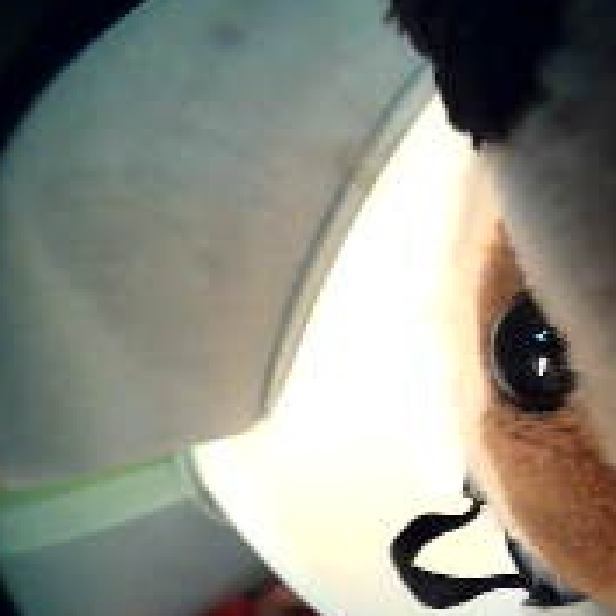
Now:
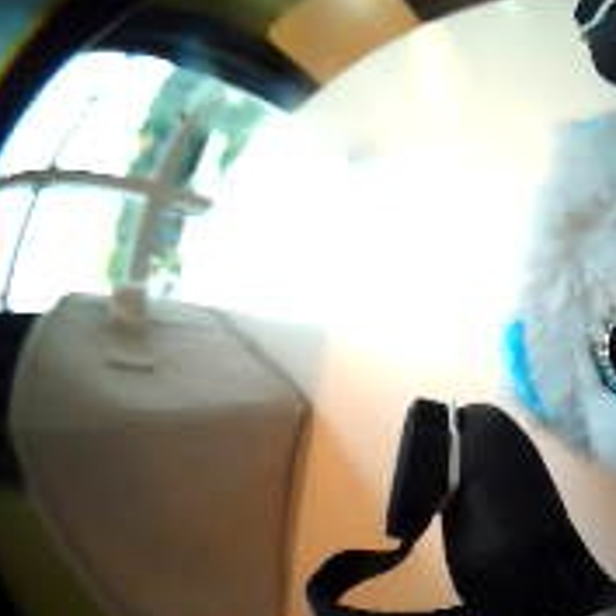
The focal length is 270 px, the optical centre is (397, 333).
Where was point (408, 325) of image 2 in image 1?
out of view
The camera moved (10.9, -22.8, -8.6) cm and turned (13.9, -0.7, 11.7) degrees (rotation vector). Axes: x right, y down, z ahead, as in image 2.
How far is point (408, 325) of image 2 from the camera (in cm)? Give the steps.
In image 1: out of view, so can't triangulate
Estimated depth ≈ 13.3 cm
